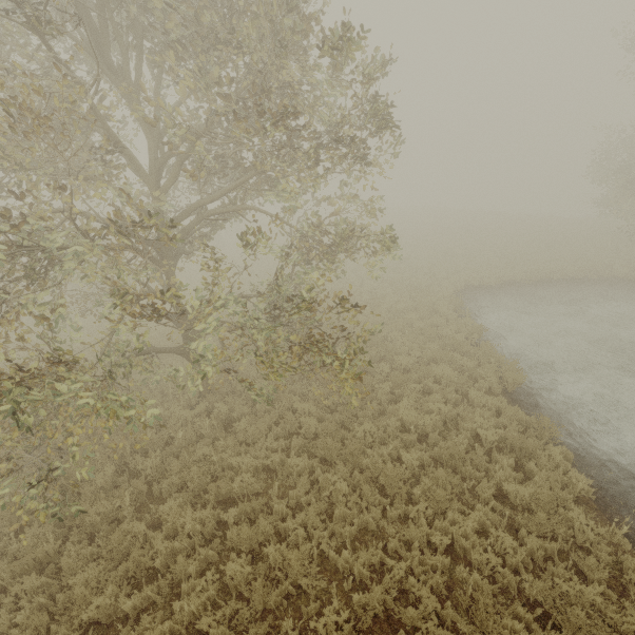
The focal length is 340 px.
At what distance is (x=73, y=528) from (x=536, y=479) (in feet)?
30.8

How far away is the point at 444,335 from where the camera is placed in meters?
13.2

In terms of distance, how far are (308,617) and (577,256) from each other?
960 inches

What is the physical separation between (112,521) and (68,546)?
110 centimetres

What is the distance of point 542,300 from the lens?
54.5 feet

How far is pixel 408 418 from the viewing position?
29.9 feet

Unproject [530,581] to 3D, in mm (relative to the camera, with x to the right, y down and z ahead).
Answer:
(3315, 4118, 5365)

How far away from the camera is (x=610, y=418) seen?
30.5ft

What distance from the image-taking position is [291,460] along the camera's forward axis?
317 inches

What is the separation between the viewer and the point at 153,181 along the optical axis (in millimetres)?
8191

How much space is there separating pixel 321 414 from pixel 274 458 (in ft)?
6.11

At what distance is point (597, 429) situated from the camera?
886cm

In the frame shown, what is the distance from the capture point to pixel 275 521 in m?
6.91

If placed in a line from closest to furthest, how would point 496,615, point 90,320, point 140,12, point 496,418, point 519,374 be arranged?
point 496,615 < point 140,12 < point 496,418 < point 519,374 < point 90,320

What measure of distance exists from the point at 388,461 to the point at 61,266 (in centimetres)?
766

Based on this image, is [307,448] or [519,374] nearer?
[307,448]

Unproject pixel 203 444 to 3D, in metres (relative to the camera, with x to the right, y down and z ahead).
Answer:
(-3.00, 3.33, 8.88)

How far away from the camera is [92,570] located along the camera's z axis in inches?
230

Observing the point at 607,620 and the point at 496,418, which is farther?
the point at 496,418

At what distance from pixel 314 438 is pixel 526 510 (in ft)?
15.9

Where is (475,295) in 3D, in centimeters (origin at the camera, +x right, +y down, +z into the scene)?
(823, -114, 1769)

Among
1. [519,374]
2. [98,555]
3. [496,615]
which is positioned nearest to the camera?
[496,615]

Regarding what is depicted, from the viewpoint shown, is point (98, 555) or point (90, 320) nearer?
point (98, 555)
